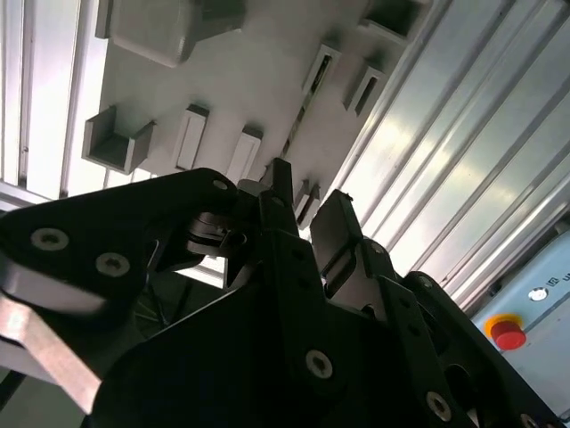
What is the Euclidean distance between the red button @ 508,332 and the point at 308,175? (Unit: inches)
9.8 inches
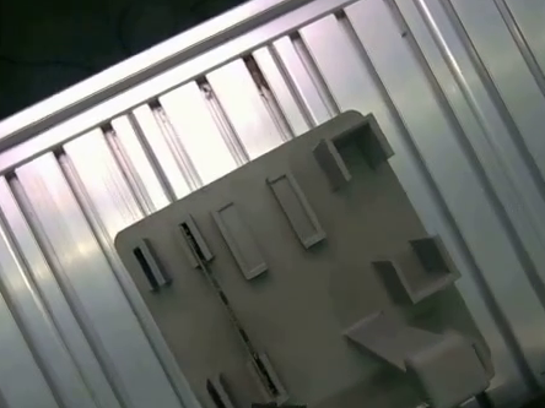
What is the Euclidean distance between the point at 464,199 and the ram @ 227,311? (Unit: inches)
7.9 inches
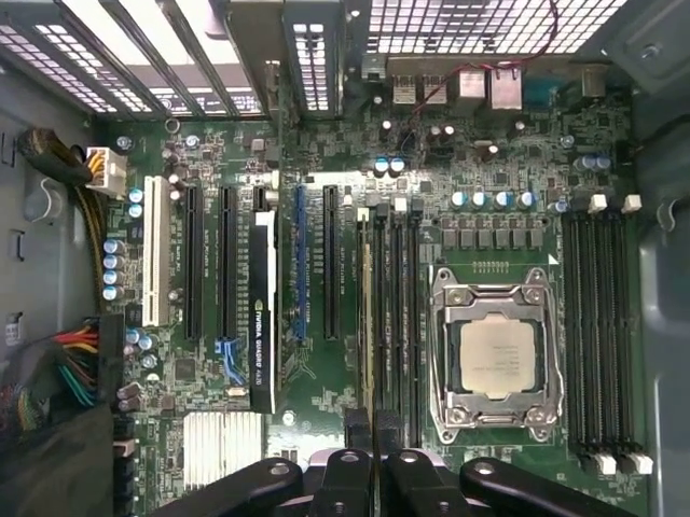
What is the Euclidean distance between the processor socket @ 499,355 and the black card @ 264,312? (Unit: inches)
5.6 inches
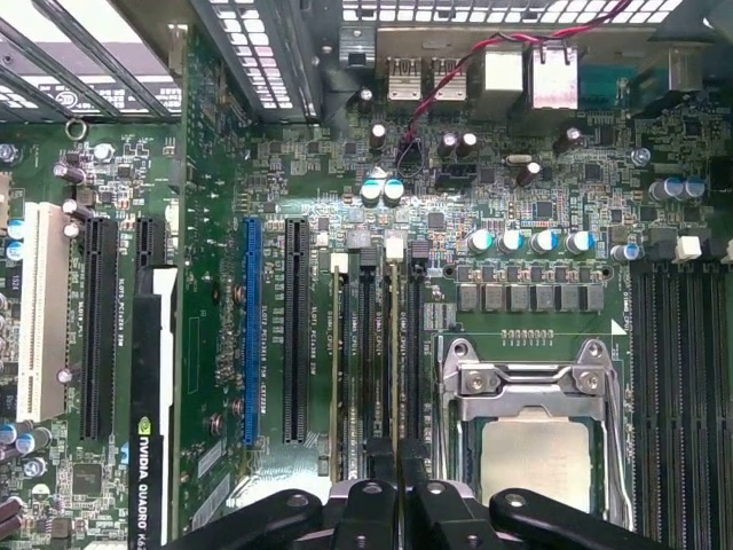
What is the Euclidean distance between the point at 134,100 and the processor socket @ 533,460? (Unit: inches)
8.3 inches
